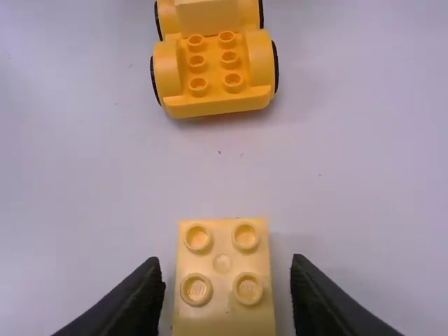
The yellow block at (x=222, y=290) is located 0.4 inches from the end effector's fingertips.
